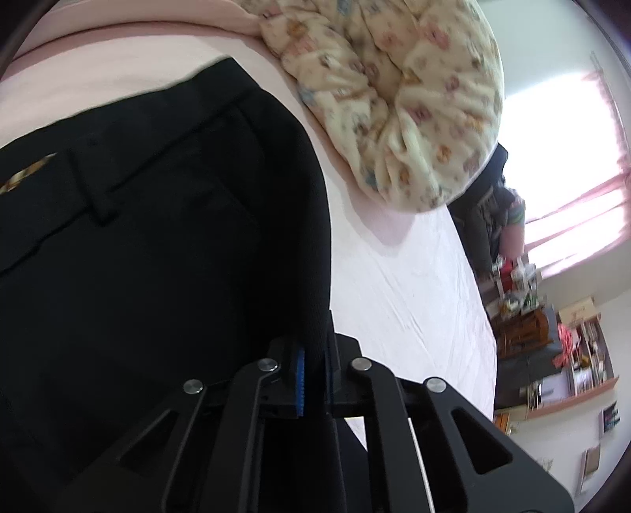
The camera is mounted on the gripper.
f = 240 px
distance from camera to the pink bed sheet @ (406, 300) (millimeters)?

335 mm

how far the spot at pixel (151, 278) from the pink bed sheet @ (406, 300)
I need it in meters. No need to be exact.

0.32 m

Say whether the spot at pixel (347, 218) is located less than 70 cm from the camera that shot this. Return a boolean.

true

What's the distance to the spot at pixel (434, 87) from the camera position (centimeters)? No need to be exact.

21 cm

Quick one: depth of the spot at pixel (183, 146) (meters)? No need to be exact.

0.13 m

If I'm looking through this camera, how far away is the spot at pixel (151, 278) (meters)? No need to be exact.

0.11 m

